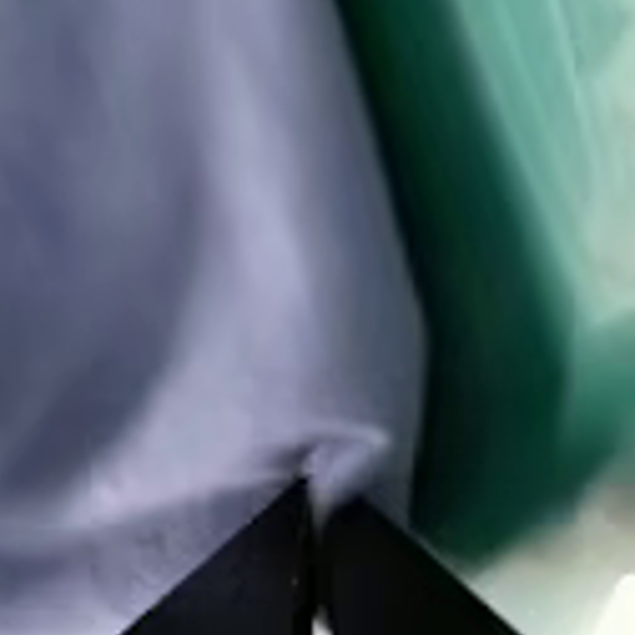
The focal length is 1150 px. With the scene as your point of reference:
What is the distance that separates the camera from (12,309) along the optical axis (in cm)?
15.2

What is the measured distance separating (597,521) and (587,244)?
0.03 m

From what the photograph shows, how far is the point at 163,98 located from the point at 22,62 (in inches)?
0.77

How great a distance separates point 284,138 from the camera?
13.2 cm

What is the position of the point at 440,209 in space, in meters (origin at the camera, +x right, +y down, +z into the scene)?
(0.014, -0.012, 0.133)

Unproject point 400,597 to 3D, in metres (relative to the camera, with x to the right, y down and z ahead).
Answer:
(0.009, 0.030, 0.123)

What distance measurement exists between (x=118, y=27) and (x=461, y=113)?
0.140 ft

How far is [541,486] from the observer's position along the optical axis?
137 mm

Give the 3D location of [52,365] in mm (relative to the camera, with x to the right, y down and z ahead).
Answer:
(-35, 6, 153)

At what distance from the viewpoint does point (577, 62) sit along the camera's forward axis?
0.12m

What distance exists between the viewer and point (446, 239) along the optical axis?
0.438ft

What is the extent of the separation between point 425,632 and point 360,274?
0.04 metres

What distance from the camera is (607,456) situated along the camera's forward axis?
0.423 ft

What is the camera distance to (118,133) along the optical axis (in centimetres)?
14.2

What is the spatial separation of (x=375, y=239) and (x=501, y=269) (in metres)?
0.01

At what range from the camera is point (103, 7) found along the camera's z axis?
0.14 metres

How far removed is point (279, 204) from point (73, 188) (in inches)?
1.14

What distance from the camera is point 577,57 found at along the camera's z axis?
0.376ft
